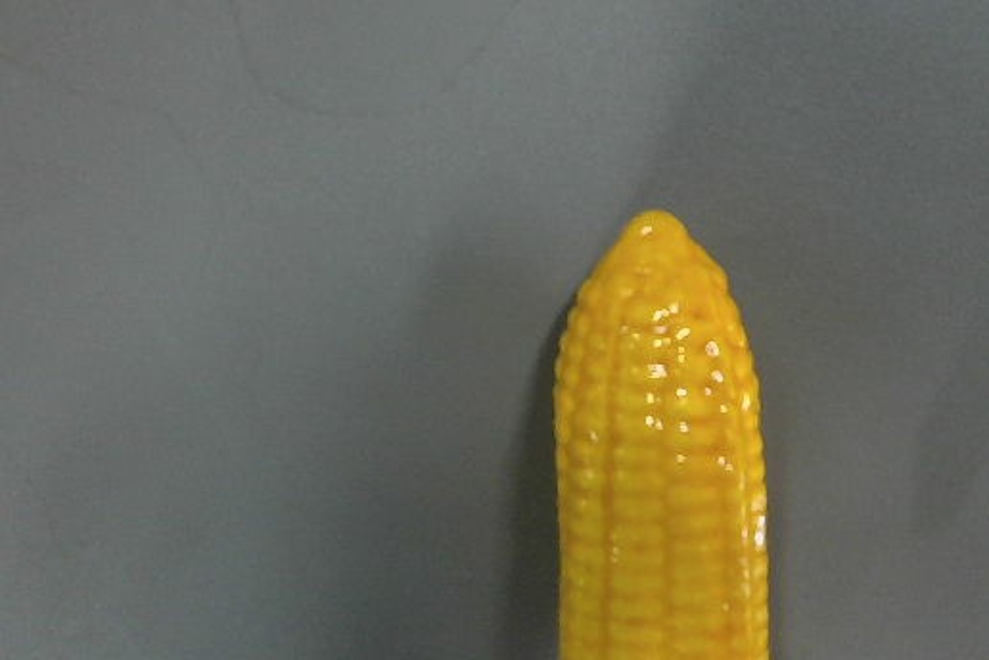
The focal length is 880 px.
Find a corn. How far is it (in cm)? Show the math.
Location: (662, 490)
Opposite edges: (555, 462), (762, 457)
Size in the image = sqrt((762 - 555)^2 + (462 - 457)^2) = 207 px
Real size ≈ 3.6 cm
Distance = focal length * real size / size in the image = 880 * 3.6 / 207 = 15.3 cm
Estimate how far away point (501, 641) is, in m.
0.194
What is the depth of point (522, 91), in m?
0.178
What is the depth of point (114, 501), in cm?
19.1
